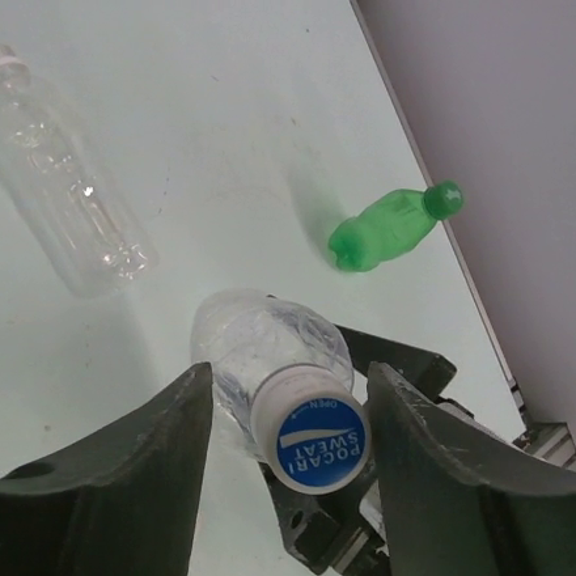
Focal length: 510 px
If you could just squeeze the green bottle at column 399, row 219 through an opening, would the green cap at column 443, row 199 make it through that same opening? -> Yes.
To set a cup down right next to the green bottle at column 399, row 219, which side of the image should it go on, right or left? -> Right.
